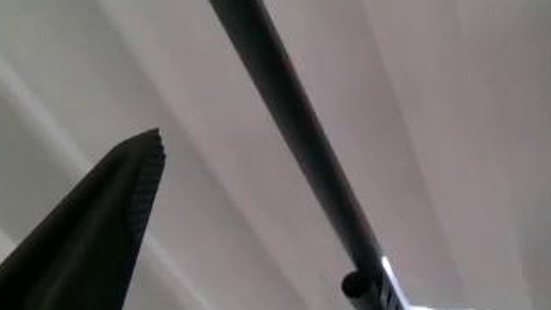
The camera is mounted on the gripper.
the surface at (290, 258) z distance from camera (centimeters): 101.2
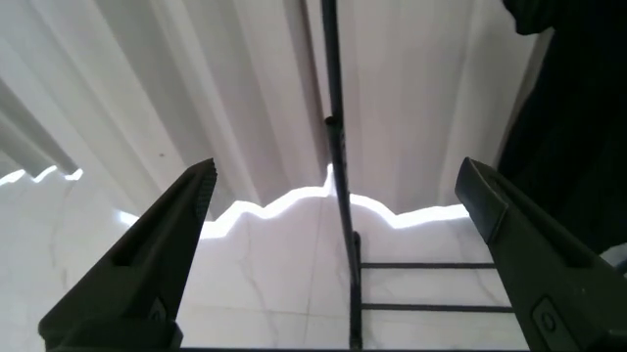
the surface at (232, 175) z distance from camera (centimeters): 121.1
